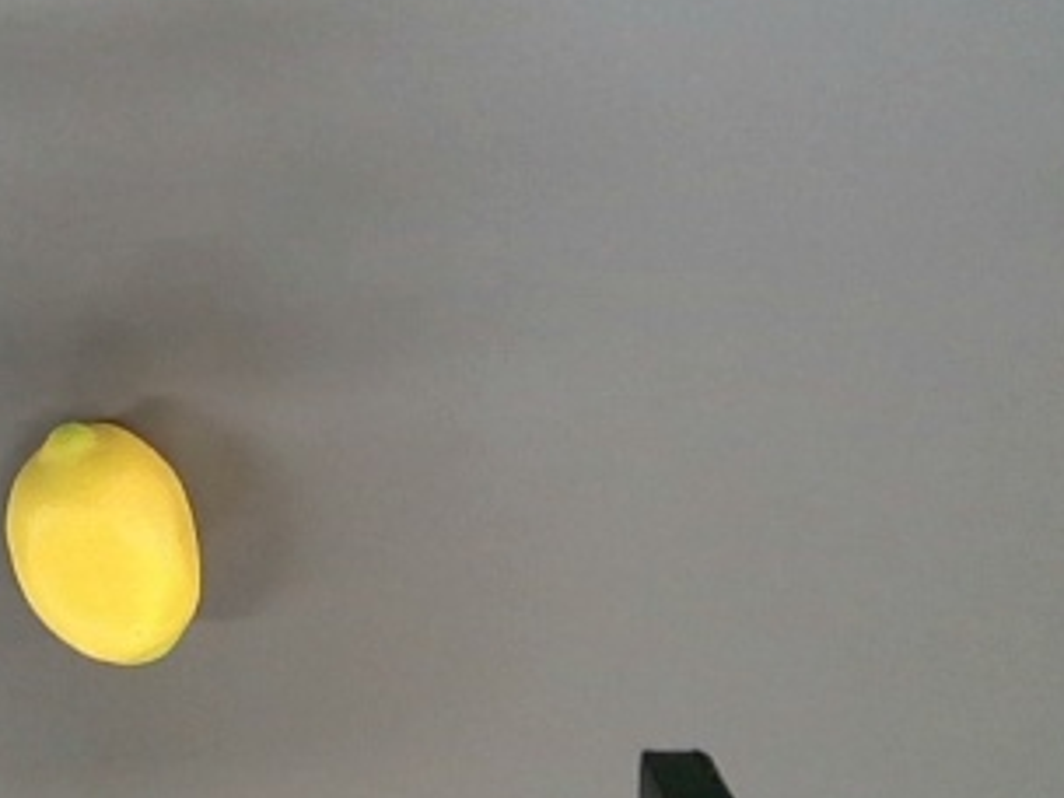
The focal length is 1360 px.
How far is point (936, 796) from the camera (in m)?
0.53
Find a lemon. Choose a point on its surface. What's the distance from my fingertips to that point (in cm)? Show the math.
Where the fingertips would meet: pixel (241, 778), depth ≈ 16.4 cm
Lemon: pixel (99, 526), depth ≈ 45.1 cm
Ahead = object depth - fingertip depth = 45.1 - 16.4 = 28.7 cm
Right of the fingertips ≈ -6.6 cm
Down from the fingertips ≈ 2.0 cm
Total distance = sqrt(ahead^2 + right^2 + down^2) = sqrt(28.7^2 + (-6.6)^2 + 2.0^2) = 29.5 cm
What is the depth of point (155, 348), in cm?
48.7
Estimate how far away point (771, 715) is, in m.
0.52
